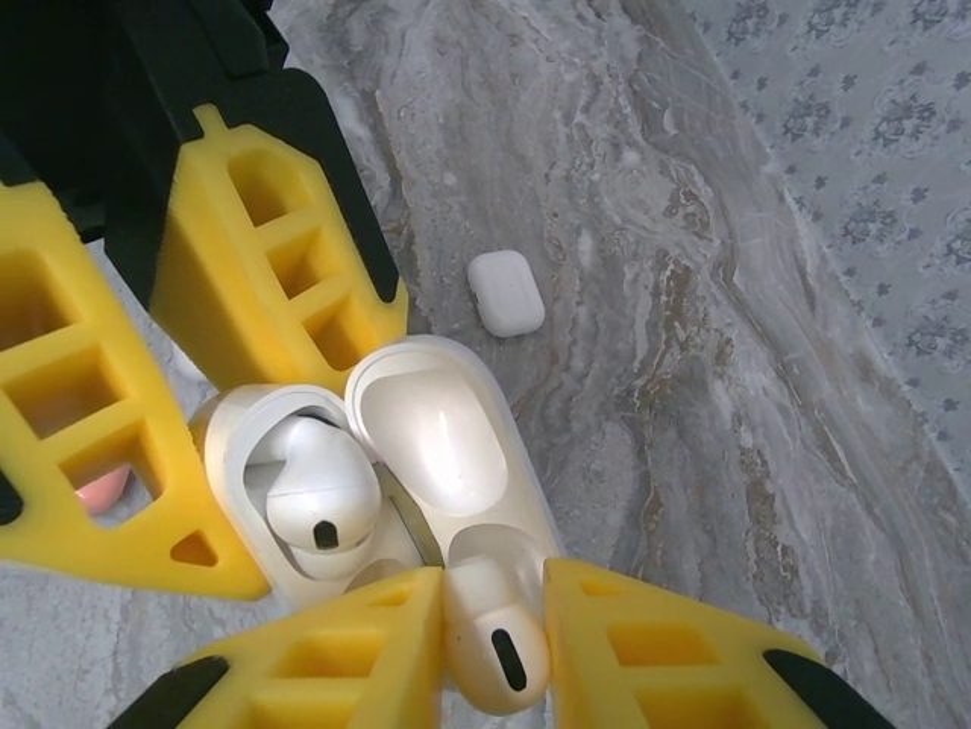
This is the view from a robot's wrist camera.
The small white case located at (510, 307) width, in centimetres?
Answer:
It's about 4.2cm across.
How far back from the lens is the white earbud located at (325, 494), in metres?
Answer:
Depth: 0.076m.
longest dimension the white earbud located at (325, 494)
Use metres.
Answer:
My estimate is 0.023m.
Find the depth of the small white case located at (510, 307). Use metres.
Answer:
0.389m, roughly.
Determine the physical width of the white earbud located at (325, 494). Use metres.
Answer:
Maybe 0.015m.
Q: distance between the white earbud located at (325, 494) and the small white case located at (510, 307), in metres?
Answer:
0.320m
